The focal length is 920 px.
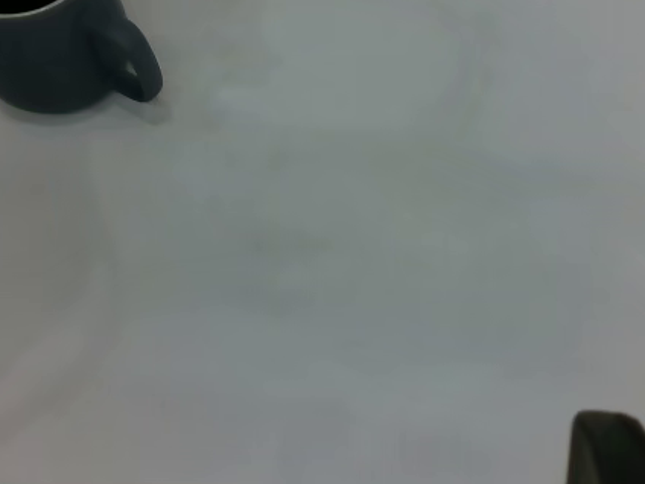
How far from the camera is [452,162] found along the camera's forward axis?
563 mm

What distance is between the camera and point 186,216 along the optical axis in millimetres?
541

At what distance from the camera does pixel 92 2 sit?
0.523 m

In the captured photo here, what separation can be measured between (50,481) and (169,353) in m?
0.086

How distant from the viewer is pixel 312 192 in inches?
21.69

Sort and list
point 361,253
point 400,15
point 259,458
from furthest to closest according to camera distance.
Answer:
point 400,15
point 361,253
point 259,458

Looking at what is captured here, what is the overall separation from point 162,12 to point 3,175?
0.506ft

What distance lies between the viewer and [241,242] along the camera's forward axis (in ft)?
1.750

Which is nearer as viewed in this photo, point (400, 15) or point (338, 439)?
point (338, 439)

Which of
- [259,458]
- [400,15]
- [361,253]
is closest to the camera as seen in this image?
[259,458]

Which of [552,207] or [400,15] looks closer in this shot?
[552,207]

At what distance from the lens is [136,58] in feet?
1.793

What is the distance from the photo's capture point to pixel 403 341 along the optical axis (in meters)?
0.505

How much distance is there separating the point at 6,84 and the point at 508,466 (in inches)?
14.24

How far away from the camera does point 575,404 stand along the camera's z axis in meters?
0.489

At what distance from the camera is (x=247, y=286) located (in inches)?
20.47

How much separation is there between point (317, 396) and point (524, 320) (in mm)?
123

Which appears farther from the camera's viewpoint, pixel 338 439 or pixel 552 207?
pixel 552 207

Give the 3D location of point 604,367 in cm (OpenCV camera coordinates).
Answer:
(15.1, 6.7, 49.9)

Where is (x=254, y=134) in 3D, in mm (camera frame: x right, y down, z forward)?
(-42, -66, 571)

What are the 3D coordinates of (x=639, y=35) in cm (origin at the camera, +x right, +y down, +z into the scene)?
(21.1, -13.7, 61.5)

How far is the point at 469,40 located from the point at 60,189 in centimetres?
27.9

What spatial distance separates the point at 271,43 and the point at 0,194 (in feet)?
0.641
